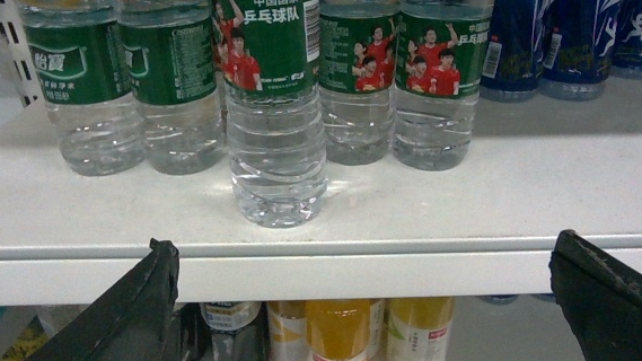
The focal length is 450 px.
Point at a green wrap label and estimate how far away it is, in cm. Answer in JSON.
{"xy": [79, 67], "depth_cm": 30.2}
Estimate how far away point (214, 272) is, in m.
0.273
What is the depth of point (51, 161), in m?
0.367
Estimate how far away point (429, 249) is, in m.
0.282
